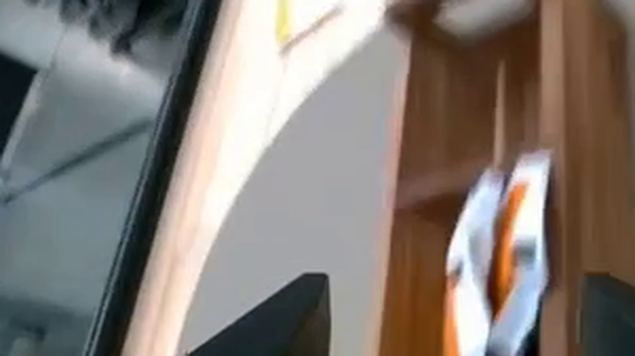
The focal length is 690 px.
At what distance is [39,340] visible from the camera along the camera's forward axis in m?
2.98

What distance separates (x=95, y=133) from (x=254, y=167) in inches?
135.94

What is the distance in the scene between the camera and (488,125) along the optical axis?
282 mm

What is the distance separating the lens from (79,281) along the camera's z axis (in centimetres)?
308.5

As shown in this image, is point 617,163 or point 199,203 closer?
point 617,163

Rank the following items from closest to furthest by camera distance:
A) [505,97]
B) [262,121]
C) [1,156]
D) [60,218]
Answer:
[505,97] < [262,121] < [60,218] < [1,156]

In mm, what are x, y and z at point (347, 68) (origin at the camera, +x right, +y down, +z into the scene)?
(19, -65, 408)

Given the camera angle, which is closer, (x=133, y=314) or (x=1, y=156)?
(x=133, y=314)

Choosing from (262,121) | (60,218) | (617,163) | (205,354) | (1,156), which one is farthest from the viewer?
(1,156)

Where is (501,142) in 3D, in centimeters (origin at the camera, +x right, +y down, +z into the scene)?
(7.6, -1.5, 27.6)

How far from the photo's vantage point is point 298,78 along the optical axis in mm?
452

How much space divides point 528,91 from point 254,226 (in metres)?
0.20

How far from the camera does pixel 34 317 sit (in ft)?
9.03

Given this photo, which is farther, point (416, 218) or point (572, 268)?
point (416, 218)

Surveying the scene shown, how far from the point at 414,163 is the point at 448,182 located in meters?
0.03

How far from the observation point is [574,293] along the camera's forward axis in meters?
0.18

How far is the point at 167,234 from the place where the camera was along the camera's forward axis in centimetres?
51.7

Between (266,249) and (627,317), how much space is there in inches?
12.85

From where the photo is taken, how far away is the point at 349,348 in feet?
1.03

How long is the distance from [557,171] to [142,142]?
10.119 ft

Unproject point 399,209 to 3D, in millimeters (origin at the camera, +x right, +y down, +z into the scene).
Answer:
(31, 12, 249)

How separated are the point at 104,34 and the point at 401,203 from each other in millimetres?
3513

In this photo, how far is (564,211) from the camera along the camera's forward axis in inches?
7.49
